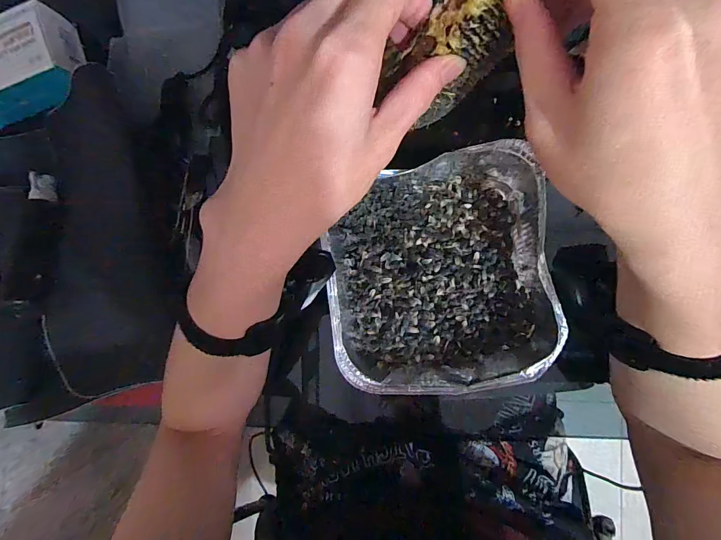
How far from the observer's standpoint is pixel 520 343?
33.0 cm

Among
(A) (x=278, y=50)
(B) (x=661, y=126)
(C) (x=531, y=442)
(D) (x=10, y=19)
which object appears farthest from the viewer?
(C) (x=531, y=442)

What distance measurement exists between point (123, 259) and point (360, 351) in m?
0.30

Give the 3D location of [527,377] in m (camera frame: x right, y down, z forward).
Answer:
(0.136, 0.087, 0.298)

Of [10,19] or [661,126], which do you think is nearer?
[661,126]

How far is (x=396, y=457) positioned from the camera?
50.9 centimetres

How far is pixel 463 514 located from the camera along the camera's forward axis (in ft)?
1.55

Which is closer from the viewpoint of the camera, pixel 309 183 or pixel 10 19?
pixel 309 183

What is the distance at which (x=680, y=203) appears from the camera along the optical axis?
149 mm

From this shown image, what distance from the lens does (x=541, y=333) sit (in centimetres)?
32.5

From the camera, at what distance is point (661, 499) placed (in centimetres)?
28.1

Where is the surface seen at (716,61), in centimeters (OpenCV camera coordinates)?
(12.4, -7.3, 12.7)

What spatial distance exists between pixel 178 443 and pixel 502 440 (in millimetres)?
404

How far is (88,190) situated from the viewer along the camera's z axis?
1.261 feet

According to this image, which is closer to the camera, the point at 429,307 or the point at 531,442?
the point at 429,307

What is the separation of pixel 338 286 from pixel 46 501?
1.708 ft

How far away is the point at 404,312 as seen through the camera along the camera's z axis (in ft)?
1.12

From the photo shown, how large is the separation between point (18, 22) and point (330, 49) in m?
0.36

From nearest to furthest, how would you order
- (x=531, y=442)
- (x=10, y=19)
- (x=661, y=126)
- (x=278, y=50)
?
(x=661, y=126)
(x=278, y=50)
(x=10, y=19)
(x=531, y=442)

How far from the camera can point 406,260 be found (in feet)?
1.14

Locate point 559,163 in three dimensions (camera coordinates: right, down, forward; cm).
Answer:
(9.0, -4.8, 16.5)

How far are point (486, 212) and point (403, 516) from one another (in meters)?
0.41

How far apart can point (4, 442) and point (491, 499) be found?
24.05 inches
